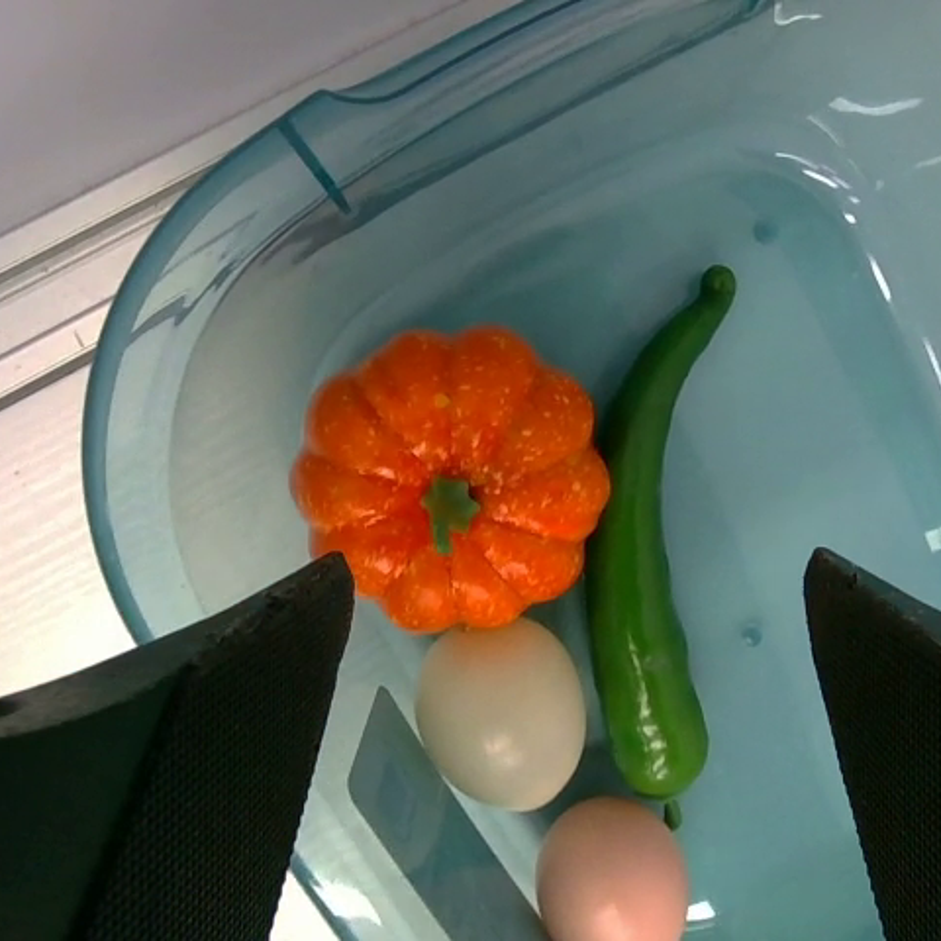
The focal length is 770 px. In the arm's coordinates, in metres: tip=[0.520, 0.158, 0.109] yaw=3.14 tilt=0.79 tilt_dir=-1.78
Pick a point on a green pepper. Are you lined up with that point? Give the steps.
Green pepper: pixel (642, 589)
Spot straight below the gripper: (543, 520)
Gap right in the image ≈ 0.032 m
Gap up in the image ≈ -0.027 m
Image right, in the arm's axes = (cos(yaw), sin(yaw)) = (cos(3.14), sin(3.14)) = (-1.000, 0.002)
Image up, in the arm's axes = (-sin(yaw), cos(yaw)) = (-0.002, -1.000)
Move = gap right × image right + gap up × image up = 0.032 × (-1.000, 0.002) + (-0.027) × (-0.002, -1.000) = (-0.032, 0.027) m
Goal = tip + move = (0.520, 0.158) + (-0.032, 0.027) = (0.488, 0.185) m
Distance to move = √((-0.032)² + 0.027²) = 0.042 m
Lined up (within 0.02 m)? 0.042 ≥ 0.02, so no
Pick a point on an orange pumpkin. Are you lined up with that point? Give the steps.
Orange pumpkin: pixel (451, 481)
Spot straight below the gripper: (543, 520)
Gap right in the image ≈ -0.022 m
Gap up in the image ≈ 0.010 m
Image right, in the arm's axes = (cos(yaw), sin(yaw)) = (cos(3.14), sin(3.14)) = (-1.000, 0.002)
Image up, in the arm's axes = (-sin(yaw), cos(yaw)) = (-0.002, -1.000)
Move = gap right × image right + gap up × image up = -0.022 × (-1.000, 0.002) + 0.010 × (-0.002, -1.000) = (0.022, -0.010) m
Goal = tip + move = (0.520, 0.158) + (0.022, -0.010) = (0.542, 0.148) m
Distance to move = √(0.022² + (-0.010)²) = 0.024 m
Lined up (within 0.02 m)? 0.024 ≥ 0.02, so no
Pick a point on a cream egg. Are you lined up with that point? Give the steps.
Cream egg: pixel (502, 712)
Spot straight below the gripper: (543, 520)
Gap right in the image ≈ -0.011 m
Gap up in the image ≈ -0.053 m
Image right, in the arm's axes = (cos(yaw), sin(yaw)) = (cos(3.14), sin(3.14)) = (-1.000, 0.002)
Image up, in the arm's axes = (-sin(yaw), cos(yaw)) = (-0.002, -1.000)
Move = gap right × image right + gap up × image up = -0.011 × (-1.000, 0.002) + (-0.053) × (-0.002, -1.000) = (0.011, 0.053) m
Goal = tip + move = (0.520, 0.158) + (0.011, 0.053) = (0.531, 0.211) m
Distance to move = √(0.011² + 0.053²) = 0.054 m
Lined up (within 0.02 m)? 0.054 ≥ 0.02, so no
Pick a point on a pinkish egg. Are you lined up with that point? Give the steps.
Pinkish egg: pixel (612, 877)
Spot straight below the gripper: (543, 520)
Gap right in the image ≈ 0.020 m
Gap up in the image ≈ -0.109 m
Image right, in the arm's axes = (cos(yaw), sin(yaw)) = (cos(3.14), sin(3.14)) = (-1.000, 0.002)
Image up, in the arm's axes = (-sin(yaw), cos(yaw)) = (-0.002, -1.000)
Move = gap right × image right + gap up × image up = 0.020 × (-1.000, 0.002) + (-0.109) × (-0.002, -1.000) = (-0.020, 0.109) m
Goal = tip + move = (0.520, 0.158) + (-0.020, 0.109) = (0.500, 0.267) m
Distance to move = √((-0.020)² + 0.109²) = 0.111 m
Lined up (within 0.02 m)? 0.111 ≥ 0.02, so no
